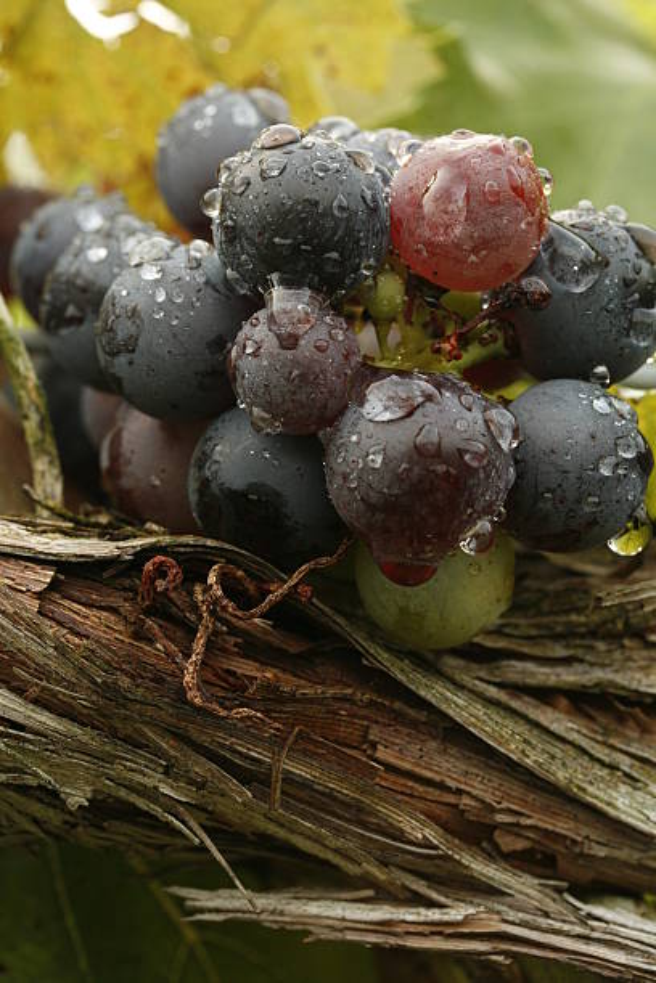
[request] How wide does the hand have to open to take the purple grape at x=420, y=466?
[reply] 1.5 cm.
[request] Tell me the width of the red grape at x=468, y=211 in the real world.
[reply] 1.4 cm.
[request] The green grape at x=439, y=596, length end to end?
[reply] 1.3 cm.
